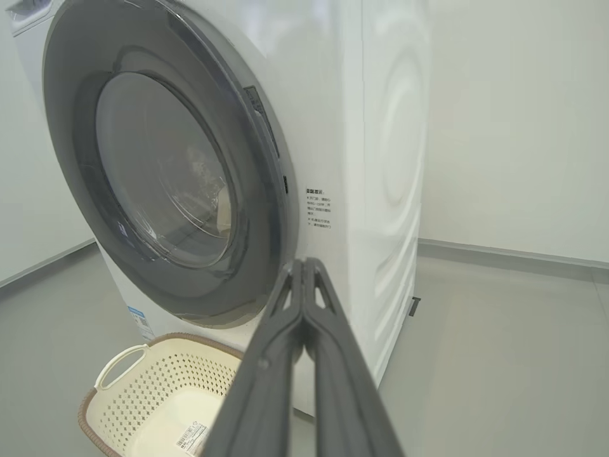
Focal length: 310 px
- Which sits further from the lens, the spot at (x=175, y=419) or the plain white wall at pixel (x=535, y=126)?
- the plain white wall at pixel (x=535, y=126)
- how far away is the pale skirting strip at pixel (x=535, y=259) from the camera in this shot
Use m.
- about 0.905 metres
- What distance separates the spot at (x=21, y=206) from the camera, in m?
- about 1.096 metres
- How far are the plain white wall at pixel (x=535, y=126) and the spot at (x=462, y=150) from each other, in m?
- about 0.170 metres
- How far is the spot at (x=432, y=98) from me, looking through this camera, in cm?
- about 81.9 centimetres
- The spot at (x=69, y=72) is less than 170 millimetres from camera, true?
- nope
